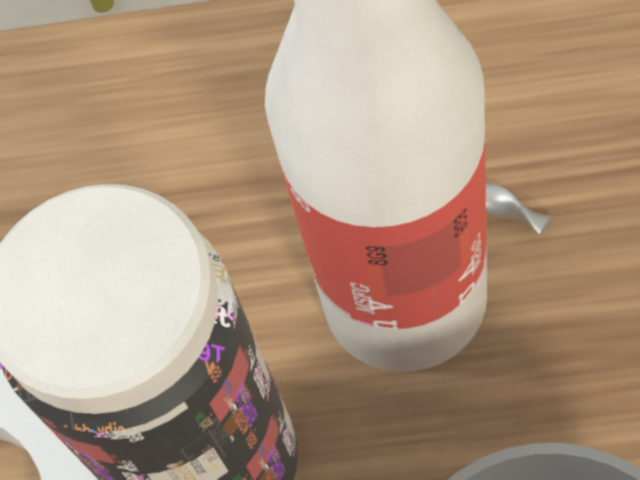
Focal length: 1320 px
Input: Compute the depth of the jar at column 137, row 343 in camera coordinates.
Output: 31.9 centimeters from the camera.
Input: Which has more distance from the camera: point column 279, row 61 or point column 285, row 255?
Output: Looks like point column 285, row 255.
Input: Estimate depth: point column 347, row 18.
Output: About 30.5 centimeters from the camera.
